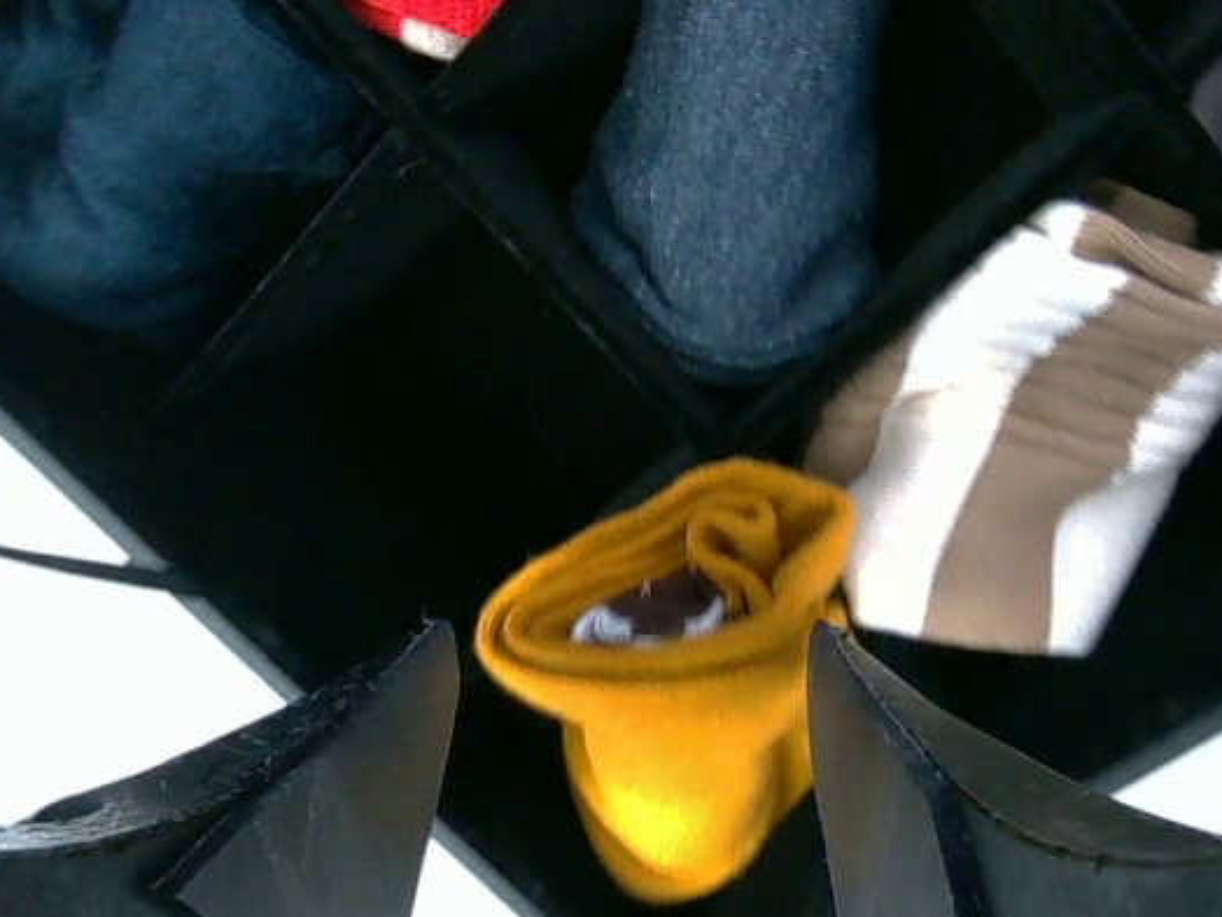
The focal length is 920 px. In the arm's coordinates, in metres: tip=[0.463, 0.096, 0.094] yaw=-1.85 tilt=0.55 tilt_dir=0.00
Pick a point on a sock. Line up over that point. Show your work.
Sock: at (684, 729)
Going straight down, the gripper lands at: (642, 618)
Error right in the picture ≈ 0.008 m
Error up in the picture ≈ -0.018 m
Picture right, in the arm's axes = (cos(yaw), sin(yaw)) = (cos(-1.85), sin(-1.85)) = (-0.276, -0.961)
Picture up, in the arm's axes = (-sin(yaw), cos(yaw)) = (0.961, -0.276)
Move = error right × picture right + error up × picture up = 0.008 × (-0.276, -0.961) + (-0.018) × (0.961, -0.276) = (-0.020, -0.003) m
Target = tip + move = (0.463, 0.096) + (-0.020, -0.003) = (0.443, 0.093) m
Distance to move = √((-0.020)² + (-0.003)²) = 0.02022 m
Lined up before the move (within 0.02 m)? 0.02022 ≥ 0.02, so no
